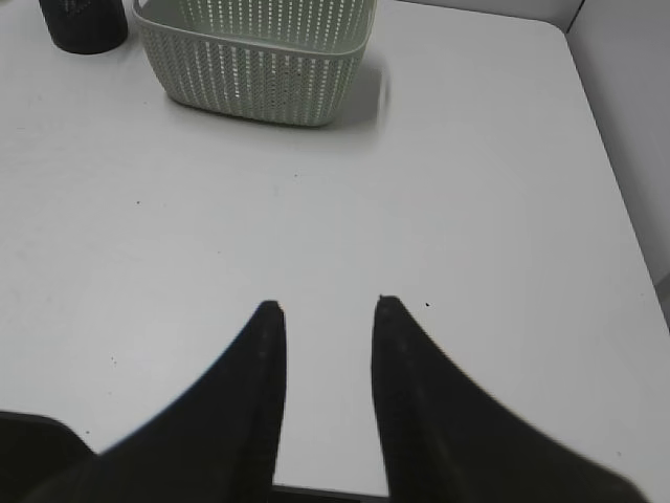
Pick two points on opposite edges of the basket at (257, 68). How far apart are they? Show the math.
Actual size ~ 17.9 cm
Edge pixels: (150, 63), (360, 63)
Size in pixels = 360 - 150 = 210 px
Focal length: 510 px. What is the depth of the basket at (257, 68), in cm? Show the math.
Distance from the camera = focal length * actual size / size in pixels = 510 * 17.9 / 210 = 43.5 cm
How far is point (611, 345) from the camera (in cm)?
38.5
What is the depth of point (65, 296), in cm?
36.4
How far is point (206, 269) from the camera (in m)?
0.389
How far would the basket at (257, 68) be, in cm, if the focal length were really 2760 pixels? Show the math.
Distance from the camera = focal length * actual size / size in pixels = 2760 * 17.9 / 210 = 235.3 cm
